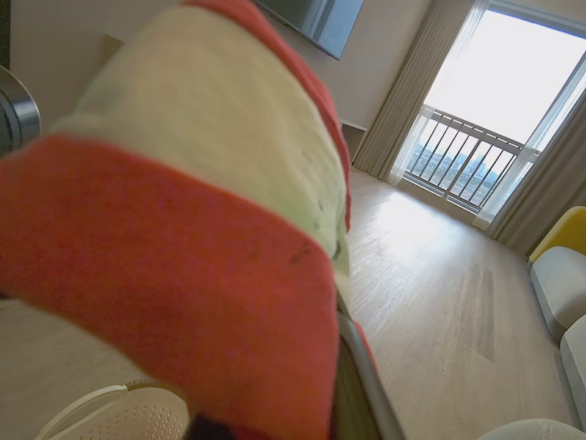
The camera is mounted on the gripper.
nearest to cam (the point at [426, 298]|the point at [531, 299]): The point at [426, 298].
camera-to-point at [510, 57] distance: 2.89m.
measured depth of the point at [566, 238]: 2.12m.
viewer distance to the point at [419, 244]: 1.93m.
